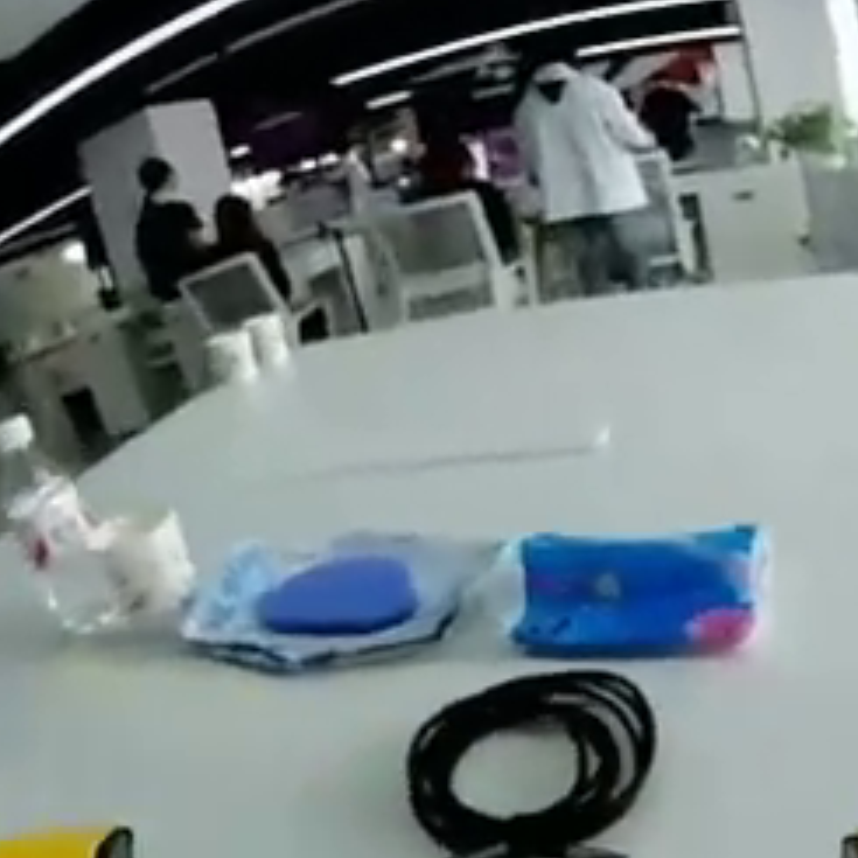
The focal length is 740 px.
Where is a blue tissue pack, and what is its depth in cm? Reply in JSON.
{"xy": [670, 593], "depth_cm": 39.5}
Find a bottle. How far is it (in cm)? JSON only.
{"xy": [40, 502], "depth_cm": 48.1}
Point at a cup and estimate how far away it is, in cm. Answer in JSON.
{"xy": [225, 348], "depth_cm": 117.0}
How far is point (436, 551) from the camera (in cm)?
49.7
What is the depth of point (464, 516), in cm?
56.1
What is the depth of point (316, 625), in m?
0.450
